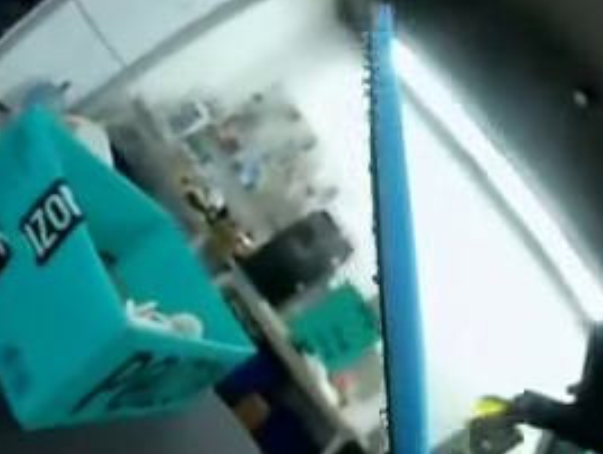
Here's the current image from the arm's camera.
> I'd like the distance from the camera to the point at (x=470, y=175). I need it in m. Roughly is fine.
3.3 meters
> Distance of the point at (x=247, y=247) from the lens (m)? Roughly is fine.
3.0 meters
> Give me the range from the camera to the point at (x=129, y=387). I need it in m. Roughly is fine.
0.5 meters
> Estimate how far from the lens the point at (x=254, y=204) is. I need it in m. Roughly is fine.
3.4 meters
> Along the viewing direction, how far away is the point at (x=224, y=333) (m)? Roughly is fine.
0.7 meters
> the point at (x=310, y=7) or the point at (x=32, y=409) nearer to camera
the point at (x=32, y=409)
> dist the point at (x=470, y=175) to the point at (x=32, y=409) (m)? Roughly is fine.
3.4 meters
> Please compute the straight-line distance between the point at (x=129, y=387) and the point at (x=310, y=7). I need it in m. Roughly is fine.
3.7 meters
